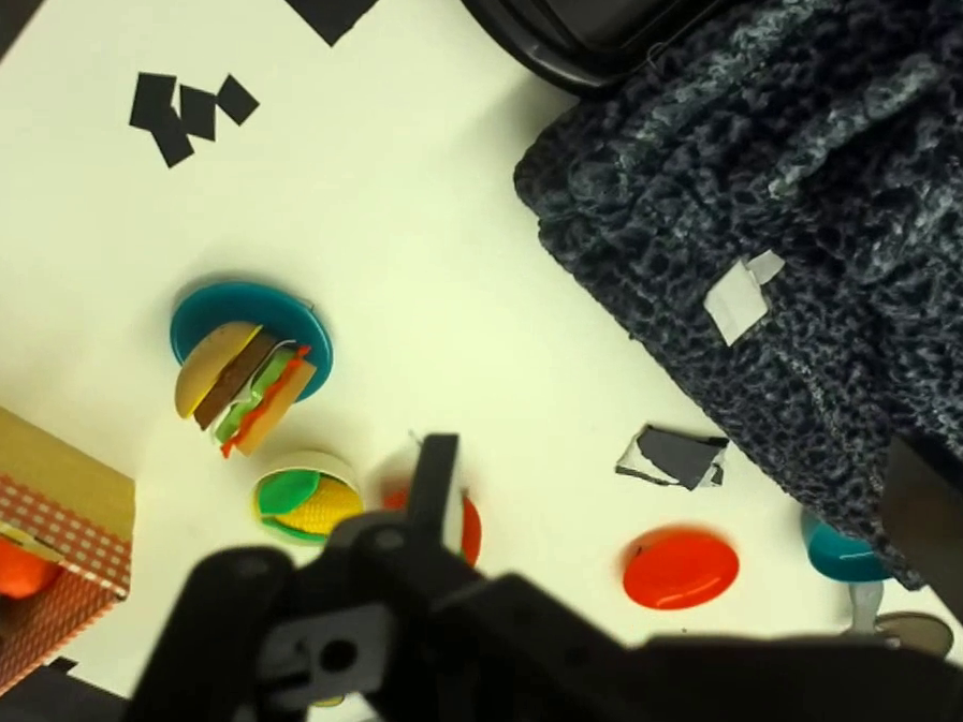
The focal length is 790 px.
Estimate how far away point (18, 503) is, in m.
0.510
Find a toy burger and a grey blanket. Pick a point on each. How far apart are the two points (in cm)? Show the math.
Toy burger: pixel (248, 370), depth ≈ 48.6 cm
Grey blanket: pixel (916, 129), depth ≈ 32.9 cm
Offset in the image plane ≈ 34.8 cm
Depth offset = 48.6 - 32.9 = 15.7 cm
Straight-line distance = sqrt(offset in the image plane^2 + depth offset^2) = sqrt(34.8^2 + 15.7^2) = 38.2 cm
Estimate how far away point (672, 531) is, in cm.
66.5
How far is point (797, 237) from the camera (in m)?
0.385
